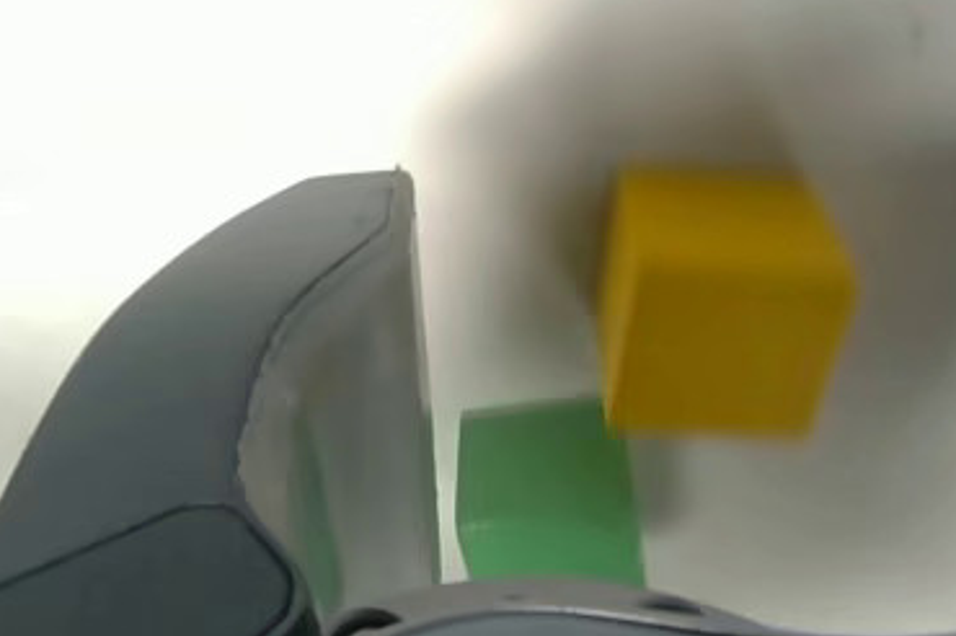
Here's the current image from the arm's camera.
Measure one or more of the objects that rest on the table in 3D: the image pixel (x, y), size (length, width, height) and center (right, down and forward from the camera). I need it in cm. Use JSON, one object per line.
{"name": "yellow cube", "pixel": [727, 301], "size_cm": [4.2, 3.9, 4.1], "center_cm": [4.6, -0.5, 21.1]}

